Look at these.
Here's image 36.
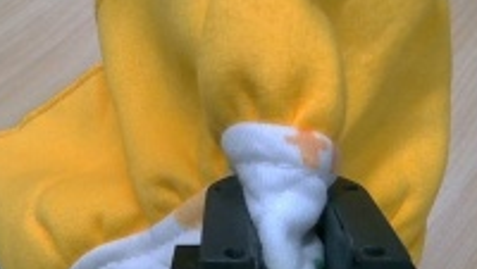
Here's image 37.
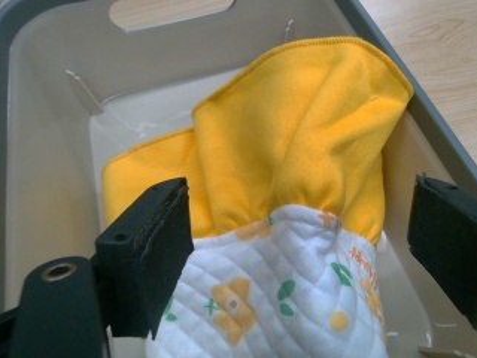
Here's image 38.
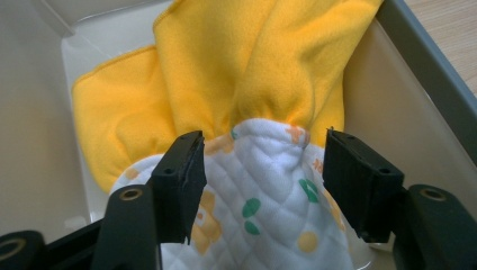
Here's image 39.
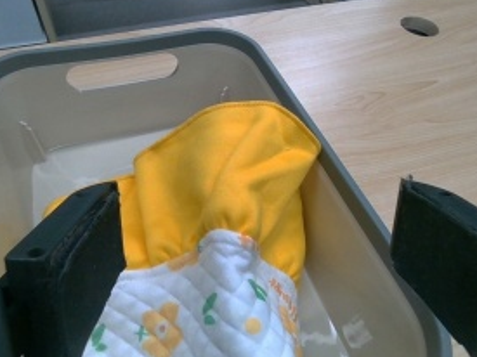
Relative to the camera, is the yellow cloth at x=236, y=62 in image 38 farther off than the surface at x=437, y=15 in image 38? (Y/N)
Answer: N
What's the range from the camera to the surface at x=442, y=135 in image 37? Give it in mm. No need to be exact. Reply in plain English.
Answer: From the lens, the surface at x=442, y=135 in image 37 is about 135 millimeters away.
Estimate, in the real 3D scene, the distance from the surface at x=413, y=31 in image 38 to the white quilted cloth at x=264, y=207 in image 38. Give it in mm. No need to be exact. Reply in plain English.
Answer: The estimated distance from the white quilted cloth at x=264, y=207 in image 38 to the surface at x=413, y=31 in image 38 is 94 millimeters.
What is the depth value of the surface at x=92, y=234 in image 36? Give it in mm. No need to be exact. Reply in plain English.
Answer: The surface at x=92, y=234 in image 36 appears at a camera distance of 133 millimeters.
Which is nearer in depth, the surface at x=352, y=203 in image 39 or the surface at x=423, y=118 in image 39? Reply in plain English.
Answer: Looking at the surface at x=352, y=203 in image 39 and the surface at x=423, y=118 in image 39, what sits nearer the lens is the surface at x=352, y=203 in image 39.
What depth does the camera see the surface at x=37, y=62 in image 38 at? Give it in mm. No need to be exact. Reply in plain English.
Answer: Seen from the camera, the surface at x=37, y=62 in image 38 lies at a depth of 160 millimeters.
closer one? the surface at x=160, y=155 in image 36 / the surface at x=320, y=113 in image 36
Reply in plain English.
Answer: Comparing how far the surface at x=160, y=155 in image 36 and the surface at x=320, y=113 in image 36 are from the camera, the nearer is the surface at x=320, y=113 in image 36.
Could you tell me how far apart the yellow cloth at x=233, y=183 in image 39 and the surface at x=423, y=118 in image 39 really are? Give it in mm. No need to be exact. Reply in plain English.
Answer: The distance from the yellow cloth at x=233, y=183 in image 39 to the surface at x=423, y=118 in image 39 is 280 millimeters.
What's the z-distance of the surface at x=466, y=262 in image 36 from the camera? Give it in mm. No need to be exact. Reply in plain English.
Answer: Relative to the camera, the surface at x=466, y=262 in image 36 sits at a depth of 280 millimeters.
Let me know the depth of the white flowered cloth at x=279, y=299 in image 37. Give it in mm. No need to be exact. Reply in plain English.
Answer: Along the camera's viewing axis, the white flowered cloth at x=279, y=299 in image 37 is 127 millimeters out.
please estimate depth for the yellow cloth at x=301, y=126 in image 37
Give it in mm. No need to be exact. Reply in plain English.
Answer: The yellow cloth at x=301, y=126 in image 37 has a depth from the camera of 126 millimeters.
